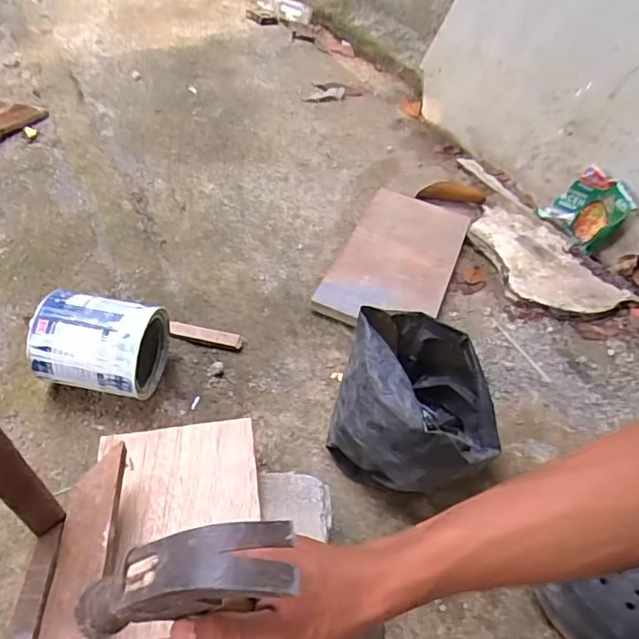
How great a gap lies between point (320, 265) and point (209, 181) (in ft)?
0.946

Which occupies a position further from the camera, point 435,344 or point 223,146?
point 223,146

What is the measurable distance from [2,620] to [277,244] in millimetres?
619

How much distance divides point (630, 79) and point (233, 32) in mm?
1034

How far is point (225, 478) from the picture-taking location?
19.56 inches

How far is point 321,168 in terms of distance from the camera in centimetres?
108.0

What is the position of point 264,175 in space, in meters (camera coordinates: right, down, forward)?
(-0.106, -0.279, 1.041)

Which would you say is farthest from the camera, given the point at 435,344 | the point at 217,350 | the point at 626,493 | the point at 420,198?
the point at 420,198

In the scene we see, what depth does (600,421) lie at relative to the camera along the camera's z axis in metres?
0.715

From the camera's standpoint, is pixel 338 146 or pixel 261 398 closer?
pixel 261 398

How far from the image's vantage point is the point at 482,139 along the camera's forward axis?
3.867 feet

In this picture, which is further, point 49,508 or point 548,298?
point 548,298

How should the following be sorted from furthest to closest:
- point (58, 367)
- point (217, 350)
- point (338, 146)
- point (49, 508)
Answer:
point (338, 146)
point (217, 350)
point (58, 367)
point (49, 508)

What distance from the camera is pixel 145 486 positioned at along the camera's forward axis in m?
0.493

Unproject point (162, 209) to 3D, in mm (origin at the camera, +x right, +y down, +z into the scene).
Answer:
(-269, -189, 917)

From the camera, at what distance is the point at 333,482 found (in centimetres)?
61.6

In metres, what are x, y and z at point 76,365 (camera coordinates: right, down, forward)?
(-0.270, 0.051, 0.591)

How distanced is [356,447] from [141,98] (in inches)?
38.18

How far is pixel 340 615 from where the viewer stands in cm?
31.3

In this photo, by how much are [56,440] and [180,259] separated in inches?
13.29

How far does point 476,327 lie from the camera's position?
2.671 ft

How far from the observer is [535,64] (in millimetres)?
1145

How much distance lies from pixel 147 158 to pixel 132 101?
0.793 feet
